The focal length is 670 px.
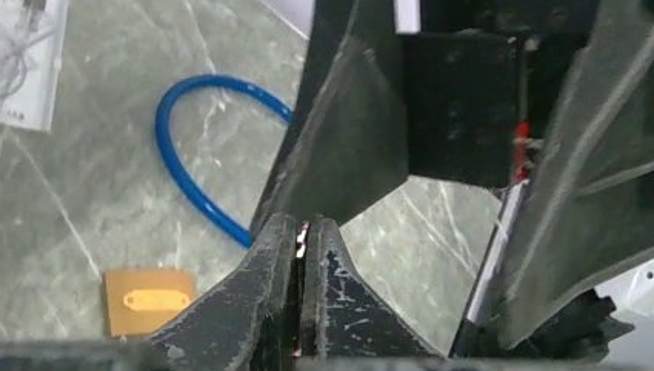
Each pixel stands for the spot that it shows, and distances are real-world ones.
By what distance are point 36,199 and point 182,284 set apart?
5.01 inches

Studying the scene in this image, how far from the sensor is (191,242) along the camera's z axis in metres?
0.55

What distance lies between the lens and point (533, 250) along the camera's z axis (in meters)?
0.13

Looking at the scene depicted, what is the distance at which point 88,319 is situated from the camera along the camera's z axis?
0.47 meters

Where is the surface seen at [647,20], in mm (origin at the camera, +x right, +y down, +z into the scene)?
(72, -37, 147)

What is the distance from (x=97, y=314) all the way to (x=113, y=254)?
0.05 metres

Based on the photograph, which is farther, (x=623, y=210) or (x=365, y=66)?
(x=365, y=66)

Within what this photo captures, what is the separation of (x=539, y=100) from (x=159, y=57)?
52.6 cm

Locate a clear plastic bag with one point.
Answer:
[6,46]

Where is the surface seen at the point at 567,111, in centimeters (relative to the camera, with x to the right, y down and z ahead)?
(5.3, -1.6, 14.5)

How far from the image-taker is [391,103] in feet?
0.69

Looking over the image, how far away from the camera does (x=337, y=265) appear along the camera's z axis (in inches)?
4.36

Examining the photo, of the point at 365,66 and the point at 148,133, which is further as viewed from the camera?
the point at 148,133

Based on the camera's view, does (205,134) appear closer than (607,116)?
No

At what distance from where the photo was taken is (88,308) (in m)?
0.47

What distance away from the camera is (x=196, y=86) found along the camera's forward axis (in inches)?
26.06

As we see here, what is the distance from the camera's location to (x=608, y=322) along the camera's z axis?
0.53m
